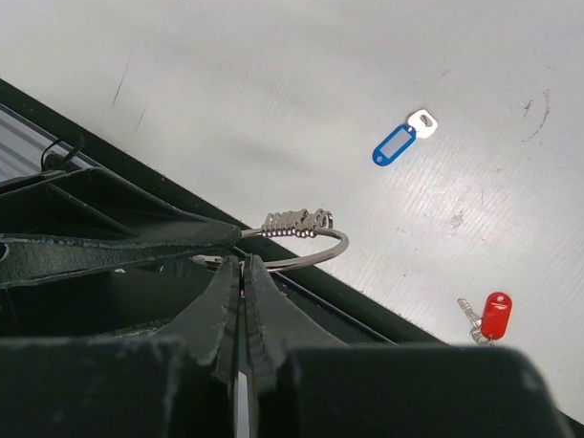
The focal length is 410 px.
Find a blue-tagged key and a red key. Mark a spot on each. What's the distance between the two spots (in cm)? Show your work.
Blue-tagged key: at (421, 126), depth ≈ 39.5 cm
Red key: at (499, 301), depth ≈ 40.3 cm
Gap in the image plane ≈ 18.8 cm
Depth gap = 40.3 - 39.5 = 0.8 cm
Total distance = sqrt(gap in the image plane^2 + depth gap^2) = sqrt(18.8^2 + 0.8^2) = 18.8 cm
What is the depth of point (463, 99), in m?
0.382
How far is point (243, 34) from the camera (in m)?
0.429
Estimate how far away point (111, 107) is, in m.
0.487
